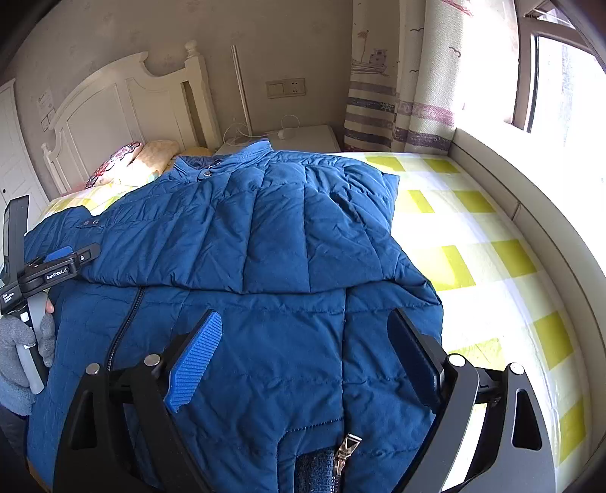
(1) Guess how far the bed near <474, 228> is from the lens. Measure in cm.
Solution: 23.7
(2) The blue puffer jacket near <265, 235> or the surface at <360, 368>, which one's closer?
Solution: surface at <360, 368>
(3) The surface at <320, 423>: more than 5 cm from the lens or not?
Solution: yes
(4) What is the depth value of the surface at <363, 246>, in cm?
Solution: 18.0
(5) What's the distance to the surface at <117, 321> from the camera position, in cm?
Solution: 16.6
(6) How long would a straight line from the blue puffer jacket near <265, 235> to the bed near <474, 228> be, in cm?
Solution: 24.9
